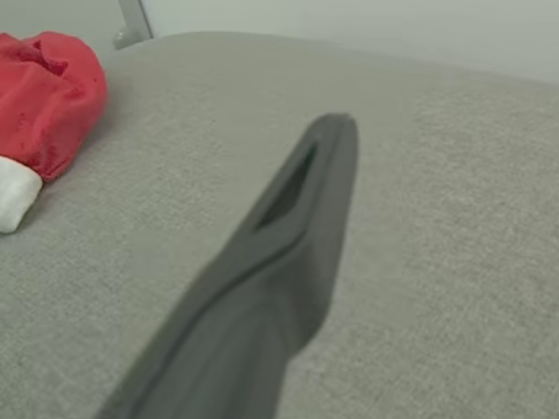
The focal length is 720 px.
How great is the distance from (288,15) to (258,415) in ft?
2.859

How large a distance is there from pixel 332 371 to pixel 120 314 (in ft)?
0.358

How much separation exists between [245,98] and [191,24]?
605mm

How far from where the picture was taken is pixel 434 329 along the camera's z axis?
28.3 cm

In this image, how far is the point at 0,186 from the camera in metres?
0.432

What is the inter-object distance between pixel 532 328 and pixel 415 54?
0.558 m

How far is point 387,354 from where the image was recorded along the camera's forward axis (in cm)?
27.9

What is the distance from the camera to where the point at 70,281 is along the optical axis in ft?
1.242

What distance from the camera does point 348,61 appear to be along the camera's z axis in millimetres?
554

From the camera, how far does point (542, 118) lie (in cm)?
41.0

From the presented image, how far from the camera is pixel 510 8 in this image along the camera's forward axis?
0.652 m

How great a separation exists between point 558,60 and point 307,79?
0.268 m

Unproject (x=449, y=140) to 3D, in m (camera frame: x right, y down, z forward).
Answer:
(0.095, -0.038, 0.402)

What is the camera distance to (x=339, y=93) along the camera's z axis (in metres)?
0.497

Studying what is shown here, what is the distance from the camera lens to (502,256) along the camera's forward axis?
30.5 cm

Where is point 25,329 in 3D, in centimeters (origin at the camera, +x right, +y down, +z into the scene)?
(-10.4, 4.9, 35.8)

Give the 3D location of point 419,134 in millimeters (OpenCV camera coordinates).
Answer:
(81, -43, 416)
